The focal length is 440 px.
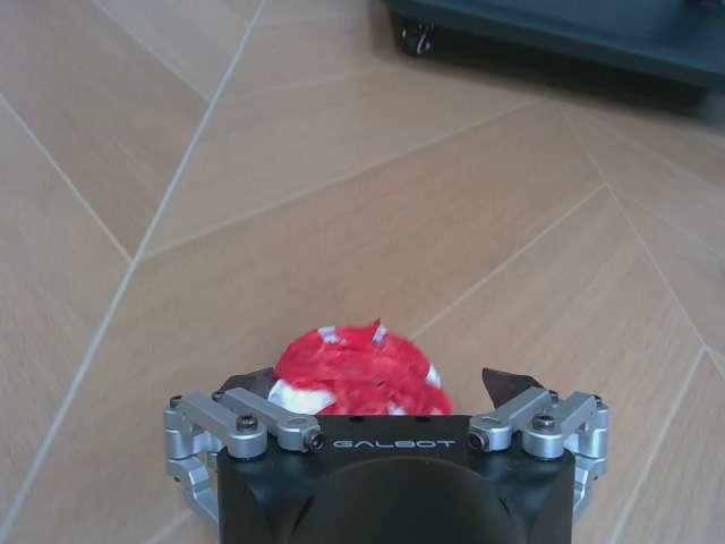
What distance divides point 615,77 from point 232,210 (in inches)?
21.61

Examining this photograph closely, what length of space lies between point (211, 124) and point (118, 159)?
0.08 meters

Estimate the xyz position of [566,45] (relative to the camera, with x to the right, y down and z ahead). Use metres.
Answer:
(0.214, -0.234, 0.447)

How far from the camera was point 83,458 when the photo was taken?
0.18 m

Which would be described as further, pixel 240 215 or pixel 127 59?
pixel 127 59

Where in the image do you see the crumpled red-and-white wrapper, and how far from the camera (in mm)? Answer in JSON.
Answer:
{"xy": [360, 372], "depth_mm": 202}

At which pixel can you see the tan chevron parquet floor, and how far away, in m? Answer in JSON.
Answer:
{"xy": [340, 203], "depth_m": 0.311}

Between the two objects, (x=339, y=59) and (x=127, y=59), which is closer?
(x=127, y=59)

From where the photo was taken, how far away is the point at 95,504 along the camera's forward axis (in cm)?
17.1

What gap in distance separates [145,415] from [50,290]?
0.09m

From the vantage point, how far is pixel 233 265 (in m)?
0.26

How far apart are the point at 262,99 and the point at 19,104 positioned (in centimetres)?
17.4

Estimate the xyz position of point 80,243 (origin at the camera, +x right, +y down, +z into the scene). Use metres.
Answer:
(-0.155, -0.018, 0.247)

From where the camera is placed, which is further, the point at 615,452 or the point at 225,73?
the point at 225,73

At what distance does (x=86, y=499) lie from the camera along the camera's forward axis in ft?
0.56

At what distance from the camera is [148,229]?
261 mm

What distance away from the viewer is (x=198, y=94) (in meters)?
0.36

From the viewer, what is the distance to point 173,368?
0.21 m

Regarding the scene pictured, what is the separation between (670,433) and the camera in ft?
0.81
